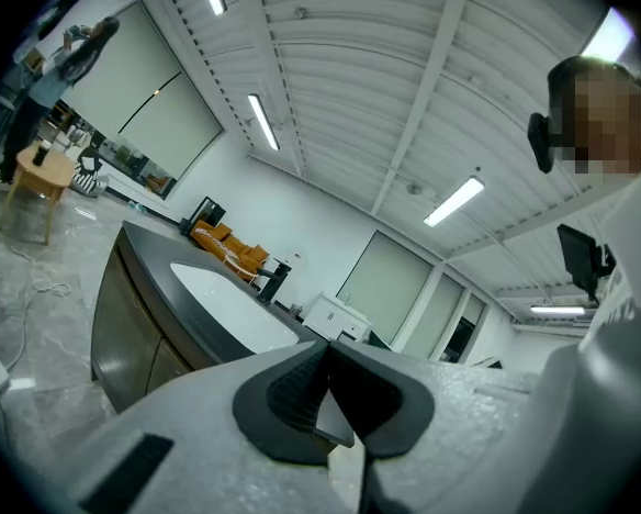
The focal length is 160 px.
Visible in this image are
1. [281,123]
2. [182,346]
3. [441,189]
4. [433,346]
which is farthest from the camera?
[433,346]

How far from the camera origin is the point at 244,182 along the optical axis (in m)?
4.132

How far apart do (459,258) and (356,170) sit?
2.699 metres

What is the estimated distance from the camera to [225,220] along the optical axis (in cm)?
395.7

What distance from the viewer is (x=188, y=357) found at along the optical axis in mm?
239

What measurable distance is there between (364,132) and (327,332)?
3211mm

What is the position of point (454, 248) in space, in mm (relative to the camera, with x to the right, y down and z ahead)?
(2798, -188, 2866)

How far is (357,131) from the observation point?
79.56 inches

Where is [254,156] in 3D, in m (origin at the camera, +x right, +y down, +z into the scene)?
(-1.894, -2.851, 4.148)

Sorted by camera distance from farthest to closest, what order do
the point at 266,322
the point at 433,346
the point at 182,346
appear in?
the point at 433,346 > the point at 266,322 > the point at 182,346

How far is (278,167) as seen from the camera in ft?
13.019

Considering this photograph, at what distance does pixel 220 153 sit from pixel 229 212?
62.76 inches

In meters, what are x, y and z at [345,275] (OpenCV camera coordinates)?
(0.529, 0.389, 3.502)

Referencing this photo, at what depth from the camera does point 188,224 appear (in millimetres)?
3364

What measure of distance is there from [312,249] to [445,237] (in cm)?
279.7

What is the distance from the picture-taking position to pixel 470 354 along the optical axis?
2.739 metres

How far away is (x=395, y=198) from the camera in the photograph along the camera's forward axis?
2.823 meters

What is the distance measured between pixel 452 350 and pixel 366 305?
8.437 feet

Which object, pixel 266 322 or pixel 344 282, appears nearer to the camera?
pixel 266 322

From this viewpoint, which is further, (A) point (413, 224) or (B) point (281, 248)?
(B) point (281, 248)

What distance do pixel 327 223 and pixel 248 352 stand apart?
3.585m

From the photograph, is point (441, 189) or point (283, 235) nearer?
point (441, 189)

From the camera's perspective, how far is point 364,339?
9.657 feet
